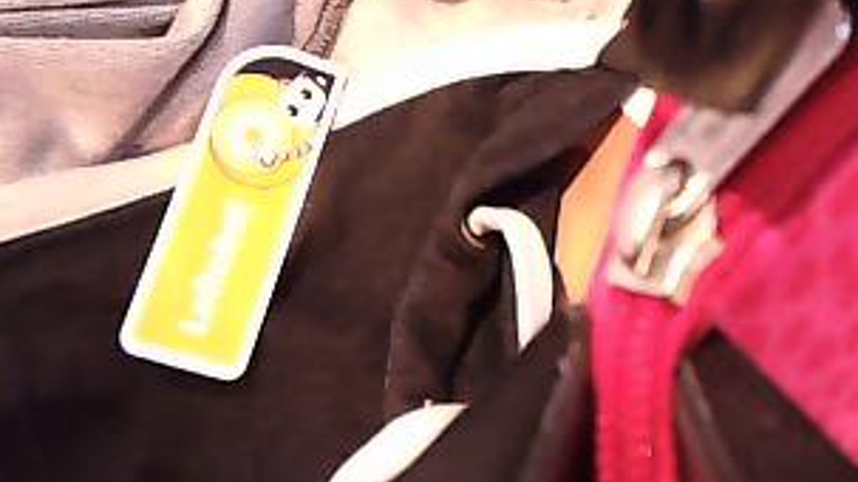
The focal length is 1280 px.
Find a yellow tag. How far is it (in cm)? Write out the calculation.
Pixel: (196, 316)
Edge pixels: (177, 367), (287, 48)
Size in the image = √((287 - 177)² + (367 - 48)²) = 337 px
True size ≈ 10.1 cm
Distance = focal length × true size / size in the image = 1280 × 10.1 / 337 = 38.4 cm
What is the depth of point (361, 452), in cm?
32.4
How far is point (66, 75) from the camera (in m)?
0.364
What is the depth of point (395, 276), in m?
0.376
